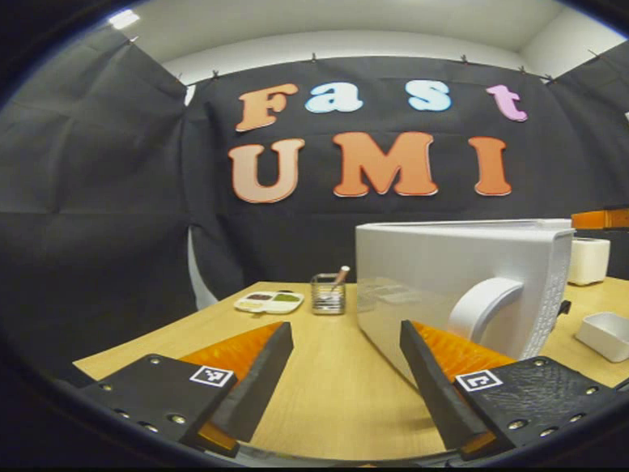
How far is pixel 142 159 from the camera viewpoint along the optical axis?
870 millimetres

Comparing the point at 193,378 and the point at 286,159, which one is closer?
the point at 193,378

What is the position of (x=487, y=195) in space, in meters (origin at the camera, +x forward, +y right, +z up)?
(0.730, 0.588, 0.154)

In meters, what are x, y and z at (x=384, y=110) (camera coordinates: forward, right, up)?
(0.906, 0.274, 0.579)

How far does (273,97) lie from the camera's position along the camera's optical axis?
102.4 cm

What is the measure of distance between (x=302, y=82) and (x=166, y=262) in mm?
1082

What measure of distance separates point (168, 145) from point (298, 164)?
0.653 metres

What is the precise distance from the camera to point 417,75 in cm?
86.6

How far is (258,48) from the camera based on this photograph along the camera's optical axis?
45.18 inches

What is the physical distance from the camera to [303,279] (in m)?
1.019

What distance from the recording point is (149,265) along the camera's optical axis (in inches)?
35.05

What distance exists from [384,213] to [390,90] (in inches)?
24.33

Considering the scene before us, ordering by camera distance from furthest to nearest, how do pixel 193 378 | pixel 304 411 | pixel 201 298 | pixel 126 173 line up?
1. pixel 201 298
2. pixel 126 173
3. pixel 304 411
4. pixel 193 378

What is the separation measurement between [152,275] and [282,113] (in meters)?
0.954

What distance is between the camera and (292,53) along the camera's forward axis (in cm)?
111.4

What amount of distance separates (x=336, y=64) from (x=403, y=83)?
1.125 feet

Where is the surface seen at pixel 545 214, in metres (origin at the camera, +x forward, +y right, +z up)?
(0.633, 0.798, 0.077)

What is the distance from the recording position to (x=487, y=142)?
72.5 centimetres

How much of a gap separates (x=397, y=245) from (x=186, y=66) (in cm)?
180.0

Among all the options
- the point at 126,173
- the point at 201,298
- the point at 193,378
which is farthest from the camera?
the point at 201,298

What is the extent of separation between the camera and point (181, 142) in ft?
3.567

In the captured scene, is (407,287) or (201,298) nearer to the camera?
(407,287)
